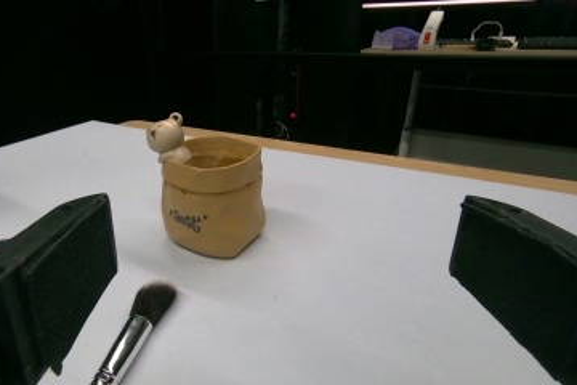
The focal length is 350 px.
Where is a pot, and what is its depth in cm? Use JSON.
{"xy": [212, 199], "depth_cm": 24.5}
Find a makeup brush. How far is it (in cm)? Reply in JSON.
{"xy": [140, 320], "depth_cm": 20.3}
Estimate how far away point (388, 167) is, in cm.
42.6
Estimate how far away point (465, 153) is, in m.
1.495
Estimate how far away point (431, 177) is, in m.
0.397
